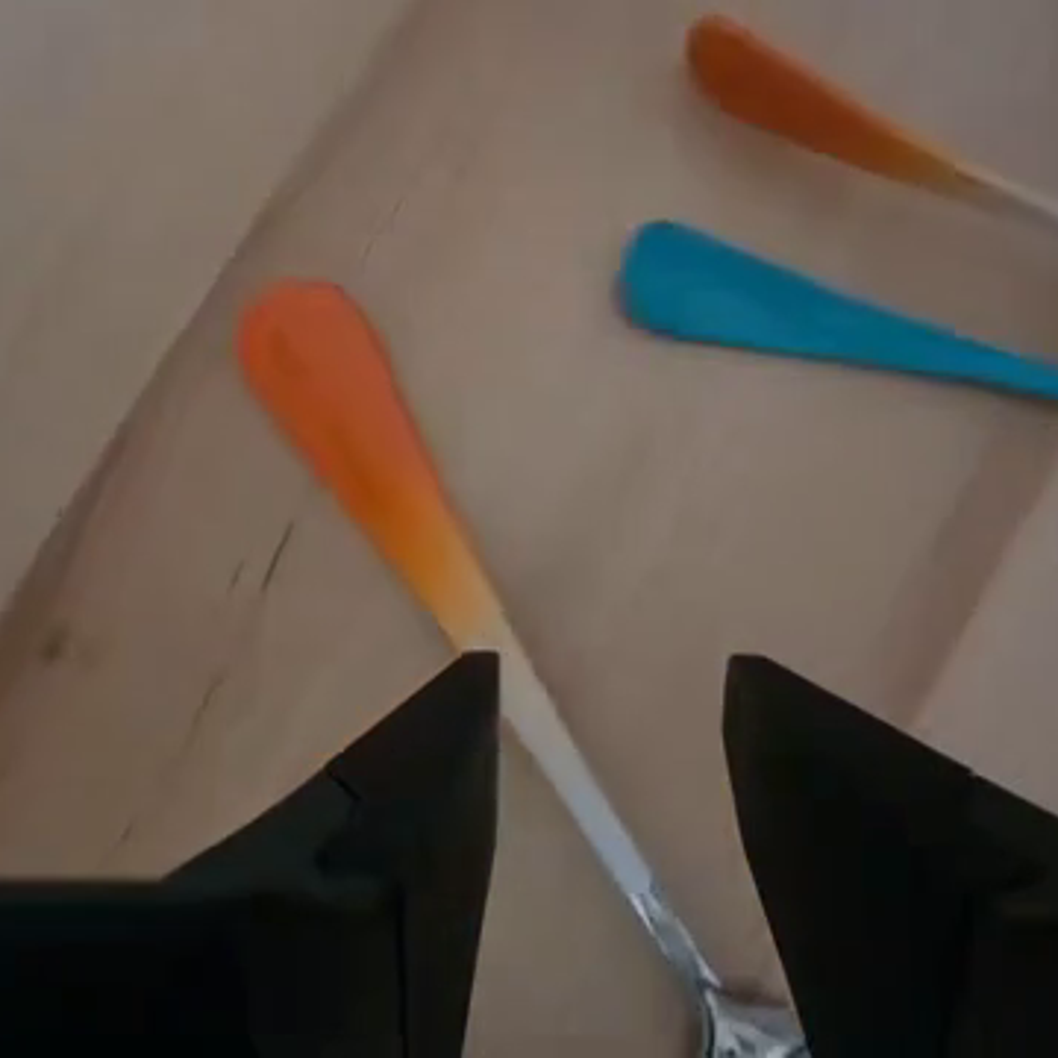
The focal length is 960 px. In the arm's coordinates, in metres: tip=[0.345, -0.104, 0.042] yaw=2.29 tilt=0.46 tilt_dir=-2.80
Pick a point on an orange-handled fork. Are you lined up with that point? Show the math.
Orange-handled fork: at (362, 442)
Where the gripper would land: (546, 678)
Gap right in the image ≈ -0.030 m
Gap up in the image ≈ 0.038 m
Image right, in the arm's axes = (cos(yaw), sin(yaw)) = (cos(2.29), sin(2.29)) = (-0.659, 0.752)
Image up, in the arm's axes = (-sin(yaw), cos(yaw)) = (-0.752, -0.659)
Move = gap right × image right + gap up × image up = -0.030 × (-0.659, 0.752) + 0.038 × (-0.752, -0.659) = (-0.009, -0.048) m
New position = tip + move = (0.345, -0.104) + (-0.009, -0.048) = (0.336, -0.152) m
Distance to move = √((-0.009)² + (-0.048)²) = 0.049 m
Lined up (within 0.02 m)? 0.049 ≥ 0.02, so no
